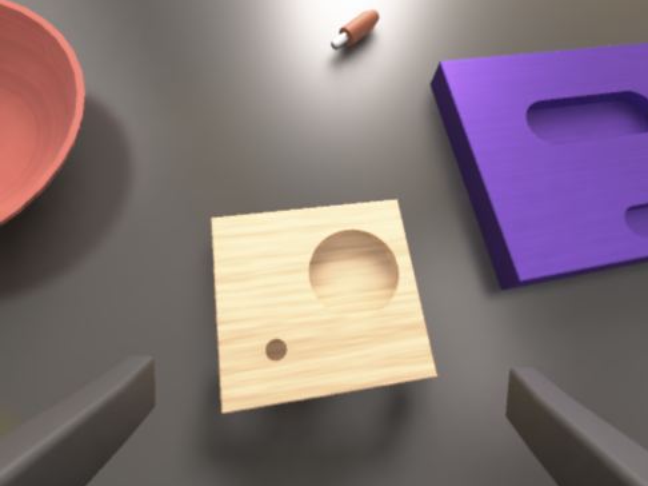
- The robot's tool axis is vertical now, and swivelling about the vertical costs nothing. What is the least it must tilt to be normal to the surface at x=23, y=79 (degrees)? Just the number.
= 28
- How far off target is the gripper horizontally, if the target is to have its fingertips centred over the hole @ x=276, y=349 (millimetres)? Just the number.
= 24
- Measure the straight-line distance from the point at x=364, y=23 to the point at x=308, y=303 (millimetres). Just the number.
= 168
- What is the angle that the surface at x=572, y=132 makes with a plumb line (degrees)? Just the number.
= 90
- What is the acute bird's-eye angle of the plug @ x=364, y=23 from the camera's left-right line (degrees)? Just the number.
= 46
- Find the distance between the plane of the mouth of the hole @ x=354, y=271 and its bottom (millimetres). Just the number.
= 8
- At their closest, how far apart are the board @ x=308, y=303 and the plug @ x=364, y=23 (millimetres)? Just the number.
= 101
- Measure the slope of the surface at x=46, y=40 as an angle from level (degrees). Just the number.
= 57
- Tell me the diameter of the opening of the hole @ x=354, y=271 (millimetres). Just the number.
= 41
